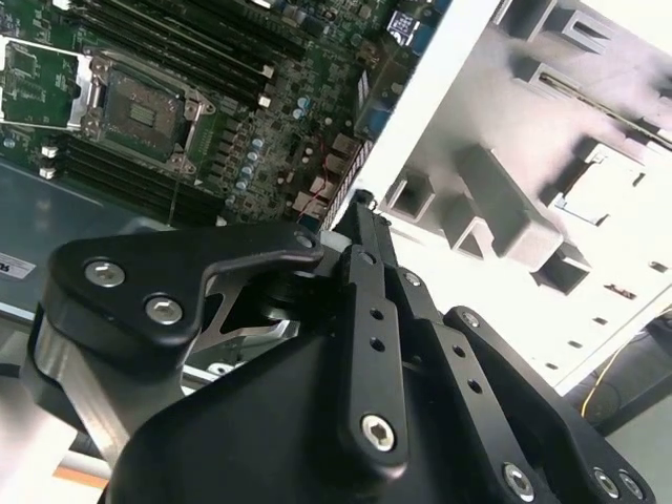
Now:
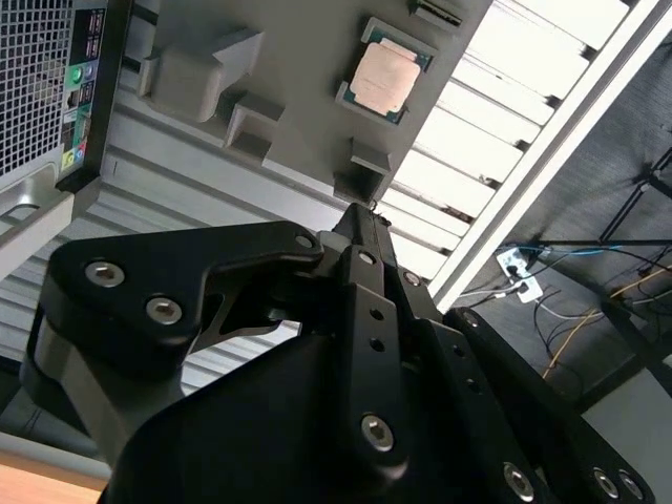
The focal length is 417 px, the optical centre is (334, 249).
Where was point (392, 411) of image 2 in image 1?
on the gripper
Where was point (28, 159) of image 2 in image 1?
hidden
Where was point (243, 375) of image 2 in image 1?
on the gripper
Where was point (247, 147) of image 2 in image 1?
[467, 247]
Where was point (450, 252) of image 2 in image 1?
[608, 323]
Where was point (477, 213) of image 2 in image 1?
[641, 292]
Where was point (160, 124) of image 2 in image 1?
hidden
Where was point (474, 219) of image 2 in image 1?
[635, 296]
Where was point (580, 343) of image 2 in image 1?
[620, 360]
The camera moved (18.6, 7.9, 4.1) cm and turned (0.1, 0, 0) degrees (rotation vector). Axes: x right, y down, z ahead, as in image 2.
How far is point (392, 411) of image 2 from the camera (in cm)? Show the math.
Match in image 1: it moves with the camera, so can't triangulate
Estimated depth ≈ 6.8 cm
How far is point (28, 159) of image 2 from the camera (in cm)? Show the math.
Match in image 1: hidden, so can't triangulate
Estimated depth ≈ 27.8 cm
